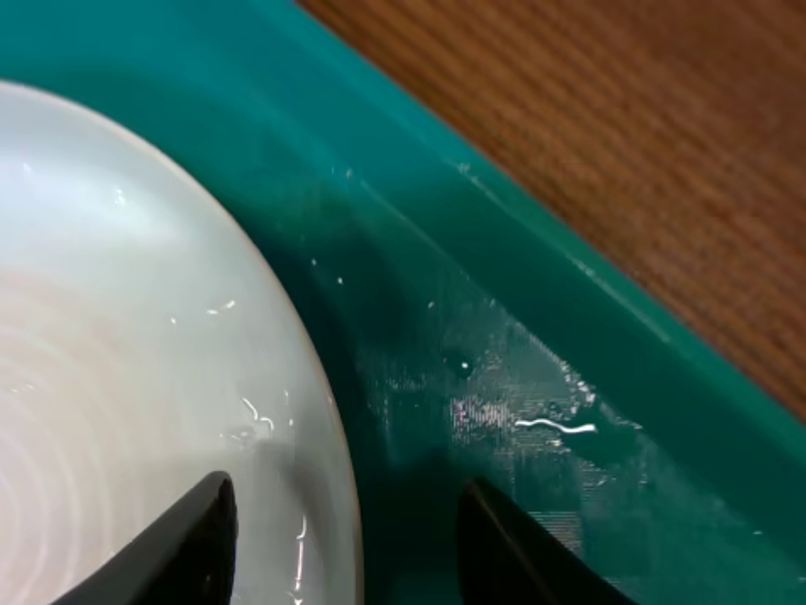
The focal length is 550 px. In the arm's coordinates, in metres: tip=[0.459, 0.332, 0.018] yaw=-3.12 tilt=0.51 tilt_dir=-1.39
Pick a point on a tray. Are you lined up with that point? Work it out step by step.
Tray: pixel (493, 341)
Where the gripper would land: (351, 478)
Offset right in the image ~ 0.029 m
Offset up in the image ~ 0.028 m
Image right, in the arm's axes = (cos(yaw), sin(yaw)) = (cos(-3.12), sin(-3.12)) = (-1.000, -0.022)
Image up, in the arm's axes = (-sin(yaw), cos(yaw)) = (0.022, -1.000)
Move = offset right * image right + offset up * image up = 0.029 * (-1.000, -0.022) + 0.028 * (0.022, -1.000) = (-0.028, -0.029) m
Goal = tip + move = (0.459, 0.332) + (-0.028, -0.029) = (0.431, 0.303) m
Distance to move = sqrt((-0.028)**2 + (-0.029)**2) = 0.040 m
Lined up (within 0.02 m)? 0.040 >= 0.02, so no
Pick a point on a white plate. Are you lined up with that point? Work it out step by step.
White plate: pixel (53, 321)
Where the gripper would land: (351, 478)
Offset right in the image ~ -0.061 m
Offset up in the image ~ 0.032 m
Image right, in the arm's axes = (cos(yaw), sin(yaw)) = (cos(-3.12), sin(-3.12)) = (-1.000, -0.022)
Image up, in the arm's axes = (-sin(yaw), cos(yaw)) = (0.022, -1.000)
Move = offset right * image right + offset up * image up = -0.061 * (-1.000, -0.022) + 0.032 * (0.022, -1.000) = (0.062, -0.031) m
Goal = tip + move = (0.459, 0.332) + (0.062, -0.031) = (0.521, 0.301) m
Distance to move = sqrt(0.062**2 + (-0.031)**2) = 0.069 m
Lined up (within 0.02 m)? 0.069 >= 0.02, so no
